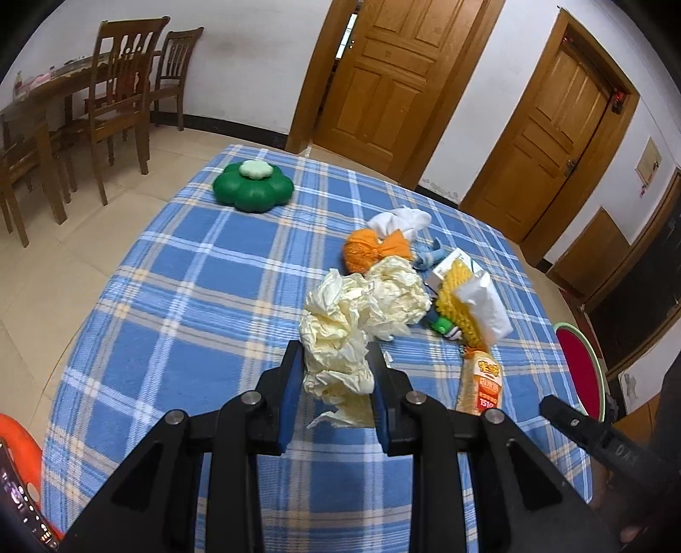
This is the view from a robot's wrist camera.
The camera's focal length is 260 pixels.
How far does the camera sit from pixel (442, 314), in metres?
Somewhere near 0.222 metres.

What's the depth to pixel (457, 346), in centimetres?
Roughly 23.0 centimetres from the viewpoint.

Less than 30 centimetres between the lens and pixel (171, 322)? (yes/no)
Yes.

